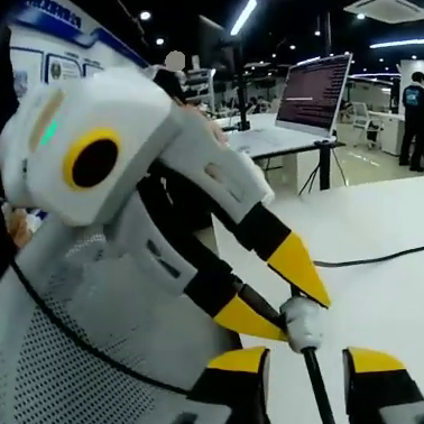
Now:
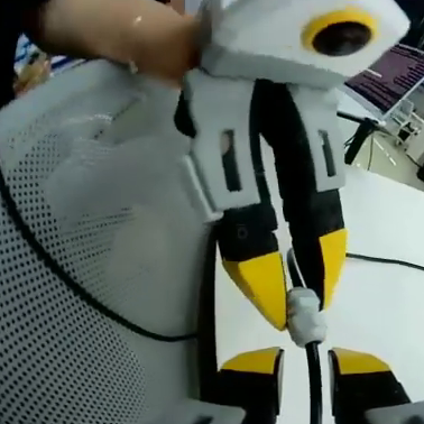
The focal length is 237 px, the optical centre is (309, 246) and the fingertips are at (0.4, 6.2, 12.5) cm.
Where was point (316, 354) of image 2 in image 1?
[315, 360]
